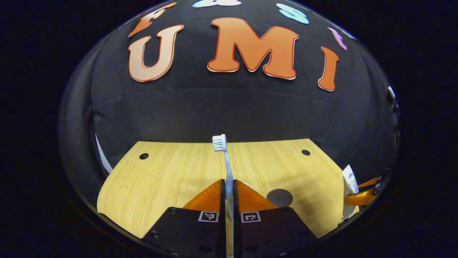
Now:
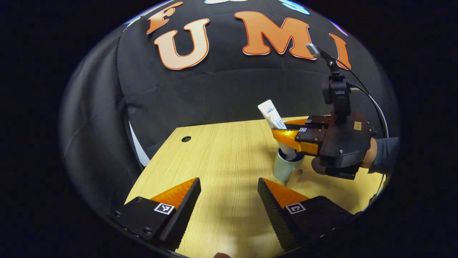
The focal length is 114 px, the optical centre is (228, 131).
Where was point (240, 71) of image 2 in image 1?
[202, 89]
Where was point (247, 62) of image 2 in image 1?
[210, 80]
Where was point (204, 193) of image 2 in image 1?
[153, 214]
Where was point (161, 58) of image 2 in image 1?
[129, 67]
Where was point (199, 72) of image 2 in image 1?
[160, 87]
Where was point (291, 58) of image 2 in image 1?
[262, 77]
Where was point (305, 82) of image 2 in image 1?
[275, 105]
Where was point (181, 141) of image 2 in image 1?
[139, 157]
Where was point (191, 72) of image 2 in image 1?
[153, 86]
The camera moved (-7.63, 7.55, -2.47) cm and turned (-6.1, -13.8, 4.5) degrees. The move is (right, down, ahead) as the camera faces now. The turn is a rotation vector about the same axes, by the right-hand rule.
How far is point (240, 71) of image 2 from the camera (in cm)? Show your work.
In image 1: (202, 89)
Lens distortion: too large to triangulate
Depth ≈ 47.1 cm
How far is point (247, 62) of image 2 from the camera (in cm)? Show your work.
In image 1: (210, 80)
Lens distortion: too large to triangulate
Depth ≈ 43.8 cm
